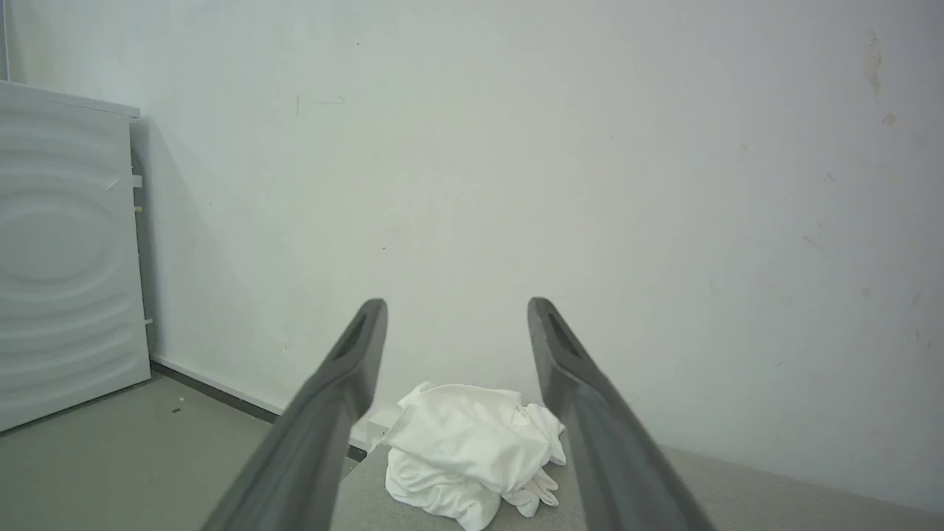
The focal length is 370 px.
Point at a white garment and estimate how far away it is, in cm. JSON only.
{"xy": [473, 443], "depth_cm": 35.8}
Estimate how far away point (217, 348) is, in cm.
113.2
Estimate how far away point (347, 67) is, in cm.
77.5
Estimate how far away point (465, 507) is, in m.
0.35
